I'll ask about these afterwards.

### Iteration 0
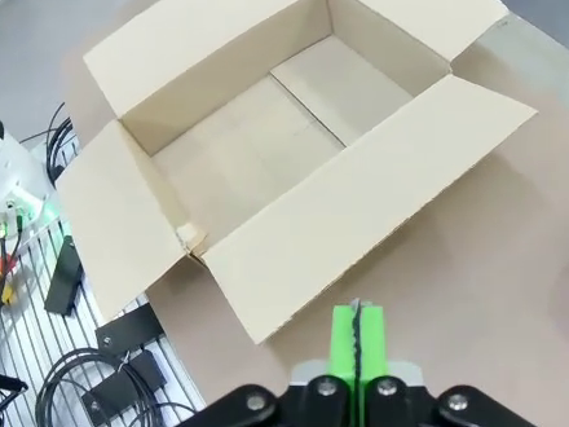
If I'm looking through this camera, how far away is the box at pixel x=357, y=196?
0.433 meters

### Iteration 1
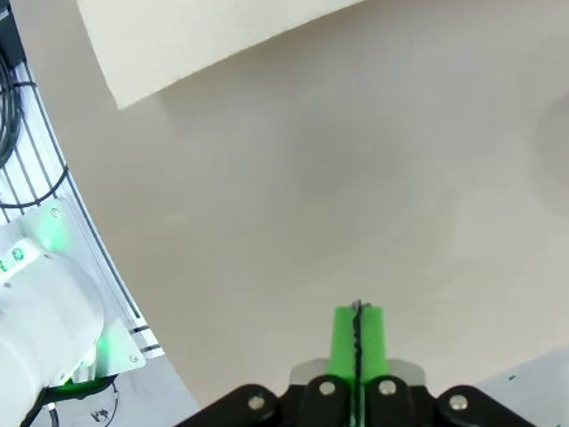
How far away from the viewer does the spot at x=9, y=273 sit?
0.483 meters
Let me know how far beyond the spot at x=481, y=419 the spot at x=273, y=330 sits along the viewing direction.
0.298 meters
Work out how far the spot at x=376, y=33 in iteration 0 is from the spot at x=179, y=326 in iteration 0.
0.457 meters
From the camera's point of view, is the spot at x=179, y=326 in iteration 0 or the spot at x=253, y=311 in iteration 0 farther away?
the spot at x=179, y=326 in iteration 0

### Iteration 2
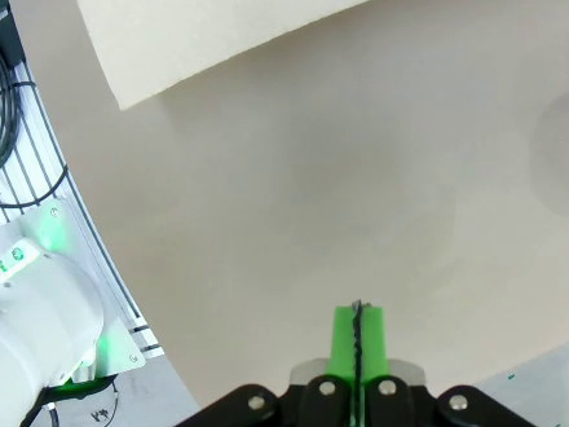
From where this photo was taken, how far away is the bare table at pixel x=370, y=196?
0.348 meters
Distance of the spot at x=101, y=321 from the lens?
0.542 meters

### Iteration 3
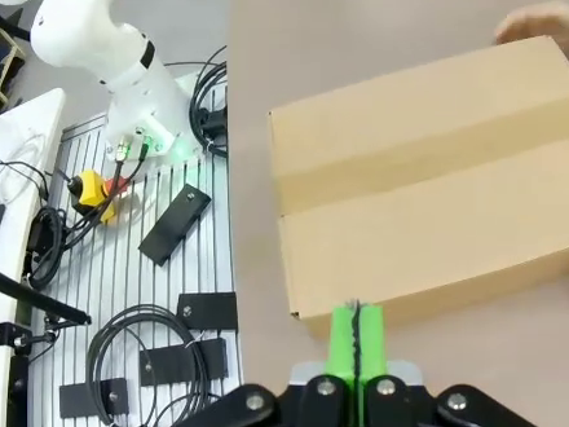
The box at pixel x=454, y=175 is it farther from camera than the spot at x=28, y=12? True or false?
false
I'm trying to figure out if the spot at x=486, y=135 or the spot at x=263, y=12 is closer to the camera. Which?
the spot at x=486, y=135
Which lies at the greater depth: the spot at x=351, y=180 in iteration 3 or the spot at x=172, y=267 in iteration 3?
the spot at x=172, y=267 in iteration 3
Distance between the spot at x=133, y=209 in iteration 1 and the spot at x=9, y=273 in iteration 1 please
0.252 meters
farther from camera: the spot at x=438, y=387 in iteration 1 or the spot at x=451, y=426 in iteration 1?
the spot at x=438, y=387 in iteration 1
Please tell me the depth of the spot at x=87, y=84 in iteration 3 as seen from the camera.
2.401 meters
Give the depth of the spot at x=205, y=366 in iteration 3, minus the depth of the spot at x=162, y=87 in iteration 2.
0.428 meters
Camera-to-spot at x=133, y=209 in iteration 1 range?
0.362 meters
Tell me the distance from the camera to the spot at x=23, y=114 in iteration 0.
2.217 meters
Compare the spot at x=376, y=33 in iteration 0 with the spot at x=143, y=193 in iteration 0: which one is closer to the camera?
the spot at x=143, y=193 in iteration 0
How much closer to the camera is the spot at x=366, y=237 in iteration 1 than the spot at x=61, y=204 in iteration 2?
0.159 meters
